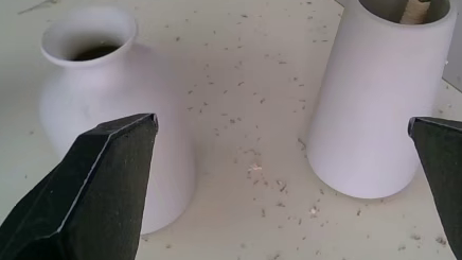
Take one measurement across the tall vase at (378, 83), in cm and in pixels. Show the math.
Actual span ≈ 6.8 cm
Opposite edges: (325, 69), (435, 100)
Span in the image = √((435 − 325)² + (100 − 69)²) = 114 px
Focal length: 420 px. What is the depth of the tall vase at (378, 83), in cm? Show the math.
Distance = focal length × actual span ÷ span in the image = 420 × 6.8 ÷ 114 = 25.1 cm
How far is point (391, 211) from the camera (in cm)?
29.1
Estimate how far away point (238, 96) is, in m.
0.37
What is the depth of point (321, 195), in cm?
30.0
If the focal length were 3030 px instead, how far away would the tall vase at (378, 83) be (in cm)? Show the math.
Distance = focal length × actual span ÷ span in the image = 3030 × 6.8 ÷ 114 = 180.7 cm
